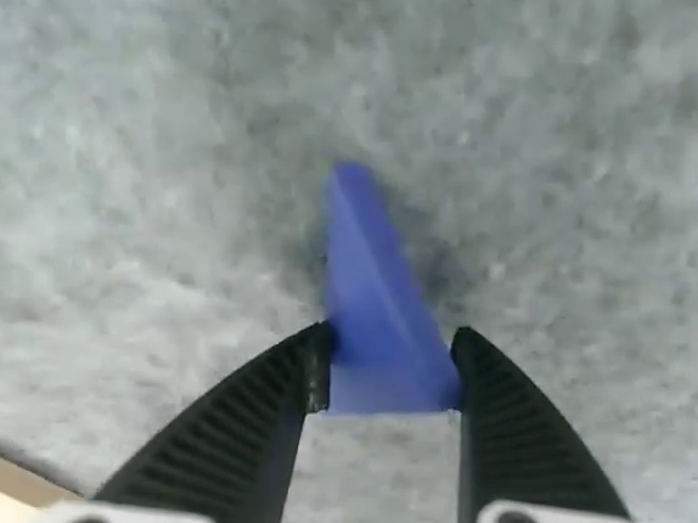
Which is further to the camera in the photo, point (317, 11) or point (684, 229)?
point (684, 229)

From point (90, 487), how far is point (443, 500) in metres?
0.109

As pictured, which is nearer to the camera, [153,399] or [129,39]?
[129,39]

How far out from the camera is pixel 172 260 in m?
0.119

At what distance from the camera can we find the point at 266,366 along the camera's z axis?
0.109 meters

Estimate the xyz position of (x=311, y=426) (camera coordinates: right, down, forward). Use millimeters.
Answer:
(-10, 45, 151)

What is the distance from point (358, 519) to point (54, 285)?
0.116m

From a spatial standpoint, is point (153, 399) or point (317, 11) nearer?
point (317, 11)

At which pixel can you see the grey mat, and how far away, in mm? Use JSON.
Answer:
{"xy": [550, 123], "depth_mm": 97}

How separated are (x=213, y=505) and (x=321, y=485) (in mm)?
93

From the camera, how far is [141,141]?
0.103m

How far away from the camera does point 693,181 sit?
10.2 centimetres

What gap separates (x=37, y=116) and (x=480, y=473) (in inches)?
3.86

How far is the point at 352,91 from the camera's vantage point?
0.095 m

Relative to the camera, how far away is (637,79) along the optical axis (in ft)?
0.300

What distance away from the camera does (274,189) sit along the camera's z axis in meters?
0.108

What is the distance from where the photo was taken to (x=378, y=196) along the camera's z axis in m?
0.106

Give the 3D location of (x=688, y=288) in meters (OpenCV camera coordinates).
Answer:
(0.072, 0.006, 0.117)
